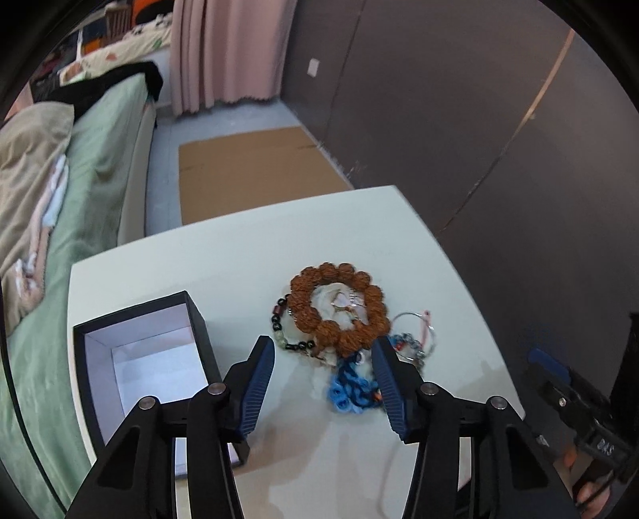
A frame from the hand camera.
**What distance separates the spot at (x=151, y=102) from the camera? Round it. Tell me briefly.**
The depth is 0.75 m.

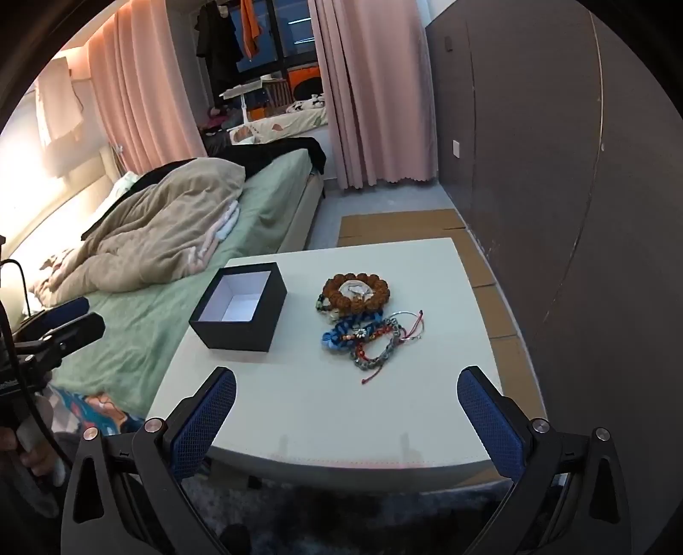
**What distance separates the spot at (x=150, y=194) from the camera? Round it. Tell me briefly.**
The depth is 0.70 m.

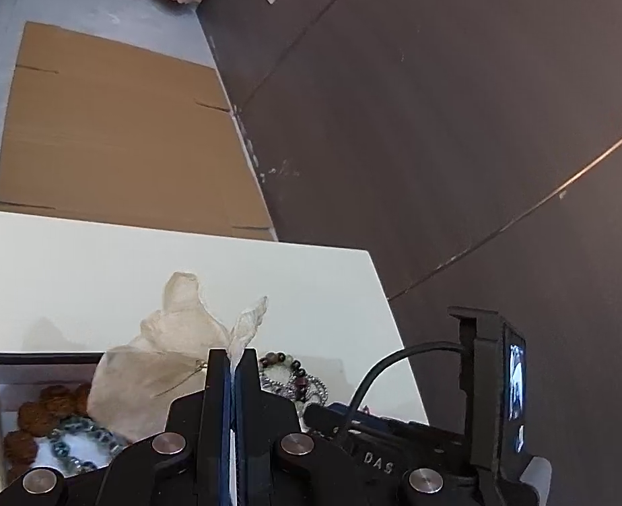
**What distance separates the spot at (x=47, y=193) from the camera? Round it. Tell me briefly.**
The depth is 0.70 m.

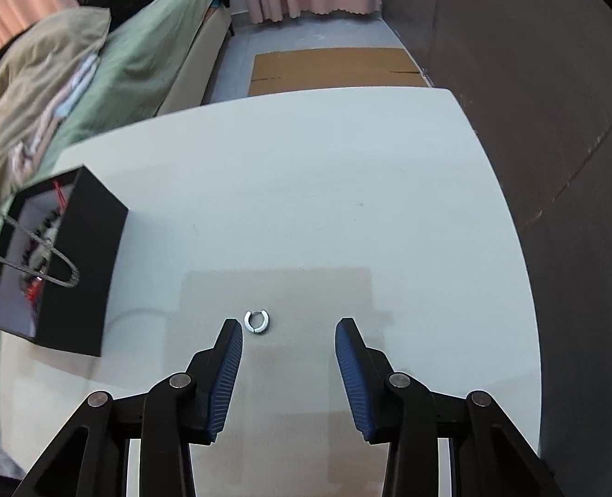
**What distance separates the spot at (x=175, y=400) from the camera? Round it. Tell me briefly.**
The depth is 0.06 m.

